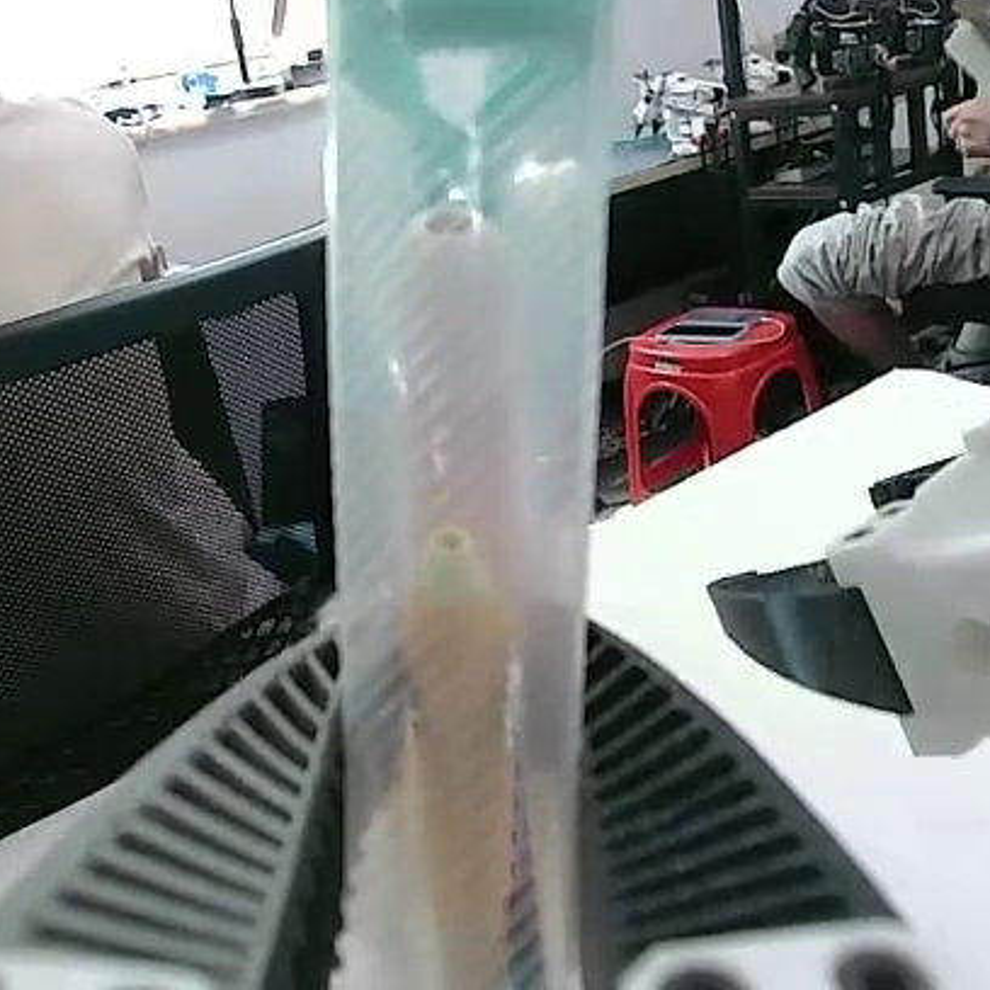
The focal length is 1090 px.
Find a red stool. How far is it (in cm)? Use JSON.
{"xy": [731, 360], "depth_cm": 178.5}
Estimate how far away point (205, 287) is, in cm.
61.8
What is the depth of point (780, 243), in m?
1.958
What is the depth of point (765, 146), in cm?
190.7
